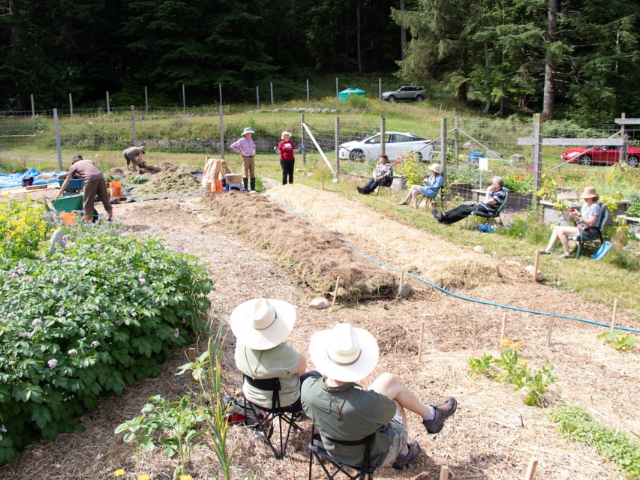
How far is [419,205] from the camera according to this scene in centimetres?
1130

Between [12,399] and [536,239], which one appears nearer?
[12,399]

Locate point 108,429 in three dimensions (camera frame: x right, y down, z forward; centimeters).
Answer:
(-134, 120, 356)

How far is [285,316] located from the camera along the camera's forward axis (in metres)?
3.62

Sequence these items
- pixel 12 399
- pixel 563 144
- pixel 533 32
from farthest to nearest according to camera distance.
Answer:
pixel 533 32, pixel 563 144, pixel 12 399

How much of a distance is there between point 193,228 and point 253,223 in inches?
47.9

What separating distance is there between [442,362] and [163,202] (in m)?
8.53

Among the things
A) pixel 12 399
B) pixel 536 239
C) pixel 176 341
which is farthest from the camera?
pixel 536 239

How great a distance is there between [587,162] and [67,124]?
20.0 m

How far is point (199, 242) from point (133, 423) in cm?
520

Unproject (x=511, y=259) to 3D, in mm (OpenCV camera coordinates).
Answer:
(2673, 267, 7791)

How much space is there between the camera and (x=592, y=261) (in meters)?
7.60

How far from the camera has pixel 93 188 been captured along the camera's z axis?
31.6 feet

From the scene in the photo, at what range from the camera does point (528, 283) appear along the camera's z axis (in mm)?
6692

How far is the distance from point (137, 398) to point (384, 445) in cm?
181

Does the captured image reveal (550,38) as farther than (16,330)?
Yes

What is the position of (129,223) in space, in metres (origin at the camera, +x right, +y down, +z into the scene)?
(-3.43, -0.30, 10.15)

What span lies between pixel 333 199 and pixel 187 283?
666cm

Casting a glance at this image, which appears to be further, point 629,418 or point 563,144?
point 563,144

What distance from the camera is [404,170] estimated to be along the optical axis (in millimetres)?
11812

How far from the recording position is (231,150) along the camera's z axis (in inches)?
881

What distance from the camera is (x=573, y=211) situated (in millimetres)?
8205

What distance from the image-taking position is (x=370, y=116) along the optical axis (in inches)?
1119
